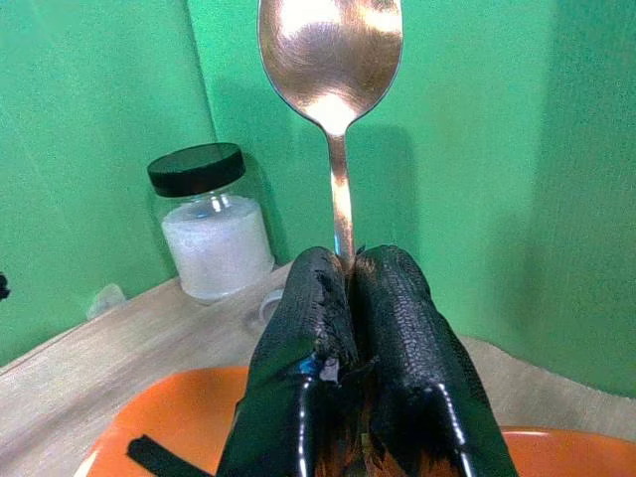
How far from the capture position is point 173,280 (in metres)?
0.480

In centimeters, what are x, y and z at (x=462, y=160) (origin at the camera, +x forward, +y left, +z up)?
(26.6, -9.6, 4.9)

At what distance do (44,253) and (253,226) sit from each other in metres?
0.213

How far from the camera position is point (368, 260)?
93 mm

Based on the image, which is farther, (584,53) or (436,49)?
(436,49)

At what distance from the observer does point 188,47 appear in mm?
439

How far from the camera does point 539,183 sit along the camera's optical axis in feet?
0.780

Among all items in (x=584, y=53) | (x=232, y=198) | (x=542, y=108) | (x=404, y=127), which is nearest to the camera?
(x=584, y=53)

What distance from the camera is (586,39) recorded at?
0.196 meters

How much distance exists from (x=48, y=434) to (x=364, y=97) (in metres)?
0.349

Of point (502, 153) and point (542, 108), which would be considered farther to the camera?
point (502, 153)

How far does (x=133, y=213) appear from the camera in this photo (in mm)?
446

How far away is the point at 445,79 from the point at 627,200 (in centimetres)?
12.2

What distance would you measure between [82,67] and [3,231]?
0.576 feet

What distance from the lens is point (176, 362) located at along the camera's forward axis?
35.5 cm

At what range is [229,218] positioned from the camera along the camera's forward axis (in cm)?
40.0

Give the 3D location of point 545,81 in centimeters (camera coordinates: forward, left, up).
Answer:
(21.5, -12.2, 8.2)

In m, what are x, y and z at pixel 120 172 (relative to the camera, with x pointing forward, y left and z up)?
(0.431, 0.212, 0.066)

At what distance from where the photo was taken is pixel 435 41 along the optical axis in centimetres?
24.8

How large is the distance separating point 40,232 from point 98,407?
19.1 cm

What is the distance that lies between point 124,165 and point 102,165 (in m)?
0.021

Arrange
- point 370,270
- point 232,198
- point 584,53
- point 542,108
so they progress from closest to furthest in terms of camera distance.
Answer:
point 370,270 → point 584,53 → point 542,108 → point 232,198

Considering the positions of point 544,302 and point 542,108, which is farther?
point 544,302
